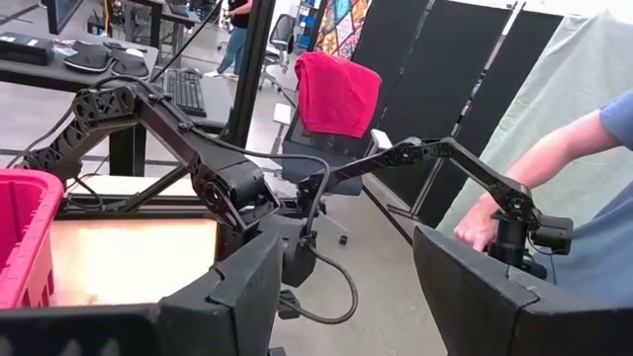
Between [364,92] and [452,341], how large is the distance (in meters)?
2.140

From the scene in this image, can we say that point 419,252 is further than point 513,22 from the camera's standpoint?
No

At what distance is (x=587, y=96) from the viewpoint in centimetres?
164.4

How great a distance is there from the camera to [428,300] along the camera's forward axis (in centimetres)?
9.5

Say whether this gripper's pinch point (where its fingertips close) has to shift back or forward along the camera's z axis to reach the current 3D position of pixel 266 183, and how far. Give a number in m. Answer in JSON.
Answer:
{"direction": "forward", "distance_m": 0.302}

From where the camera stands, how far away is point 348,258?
2.169 metres

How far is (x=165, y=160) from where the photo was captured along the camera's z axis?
2.619 meters

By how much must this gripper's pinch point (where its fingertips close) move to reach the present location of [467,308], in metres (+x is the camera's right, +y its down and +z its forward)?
(0.024, 0.010, -0.036)

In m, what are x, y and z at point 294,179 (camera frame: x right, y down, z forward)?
(-0.149, -0.012, 1.924)

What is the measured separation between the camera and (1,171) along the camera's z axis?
459 millimetres

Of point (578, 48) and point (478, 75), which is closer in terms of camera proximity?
point (578, 48)

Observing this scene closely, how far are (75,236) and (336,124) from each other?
1696 millimetres

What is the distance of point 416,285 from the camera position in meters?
2.149

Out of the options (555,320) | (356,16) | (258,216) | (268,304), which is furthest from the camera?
(356,16)

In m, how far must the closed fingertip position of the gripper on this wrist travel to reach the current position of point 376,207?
2.863

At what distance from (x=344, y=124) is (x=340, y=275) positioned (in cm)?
98.8

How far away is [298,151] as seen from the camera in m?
2.122

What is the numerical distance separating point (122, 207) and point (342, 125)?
5.322 ft

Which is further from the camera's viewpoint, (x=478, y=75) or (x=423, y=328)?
(x=478, y=75)

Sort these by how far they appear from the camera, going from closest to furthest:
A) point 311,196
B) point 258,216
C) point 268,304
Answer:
point 268,304 → point 258,216 → point 311,196

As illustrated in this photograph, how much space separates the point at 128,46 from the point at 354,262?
1.732 m

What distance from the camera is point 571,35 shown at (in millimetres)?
1684

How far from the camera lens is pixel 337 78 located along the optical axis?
80.04 inches

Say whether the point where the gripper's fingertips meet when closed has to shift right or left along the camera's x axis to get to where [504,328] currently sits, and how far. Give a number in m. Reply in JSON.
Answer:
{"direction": "right", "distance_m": 0.026}

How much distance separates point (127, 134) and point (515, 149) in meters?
2.072

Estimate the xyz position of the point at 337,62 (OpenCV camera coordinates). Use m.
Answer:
(0.118, -0.746, 2.009)

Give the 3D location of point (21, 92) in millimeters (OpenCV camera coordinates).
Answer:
(-2633, -787, 2800)
